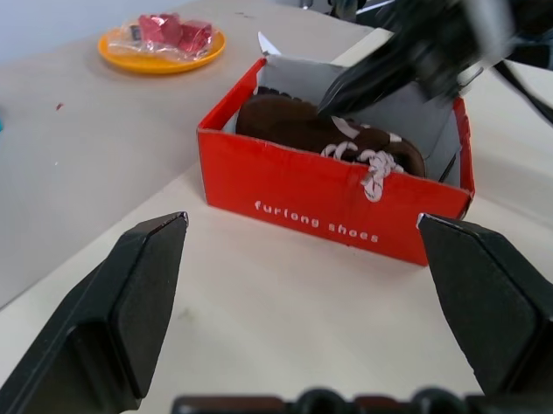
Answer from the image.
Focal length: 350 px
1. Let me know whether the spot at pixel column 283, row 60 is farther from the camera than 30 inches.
nope
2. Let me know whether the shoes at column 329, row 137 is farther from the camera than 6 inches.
yep
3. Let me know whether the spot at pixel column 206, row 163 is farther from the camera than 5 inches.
yep
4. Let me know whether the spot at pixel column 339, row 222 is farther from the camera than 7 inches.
yep
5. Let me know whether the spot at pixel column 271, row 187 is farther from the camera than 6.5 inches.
yep
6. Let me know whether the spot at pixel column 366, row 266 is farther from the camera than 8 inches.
yep
